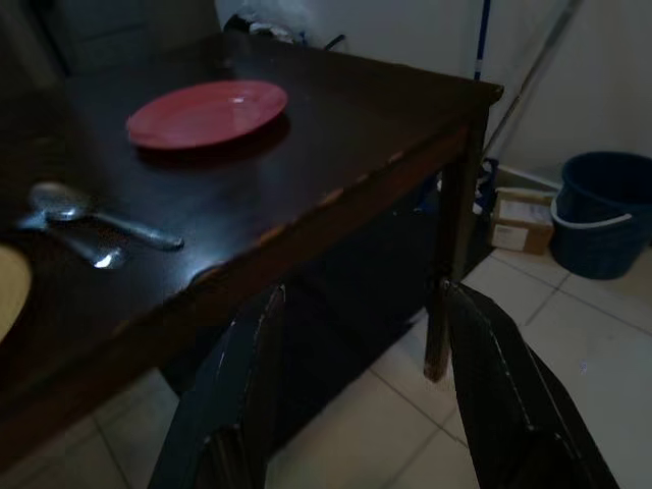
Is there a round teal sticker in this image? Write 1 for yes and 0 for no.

0

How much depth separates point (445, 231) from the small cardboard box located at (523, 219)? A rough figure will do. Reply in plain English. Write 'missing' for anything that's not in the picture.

That's about 0.51 m.

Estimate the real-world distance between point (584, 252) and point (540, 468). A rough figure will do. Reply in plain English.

My estimate is 1.18 m.

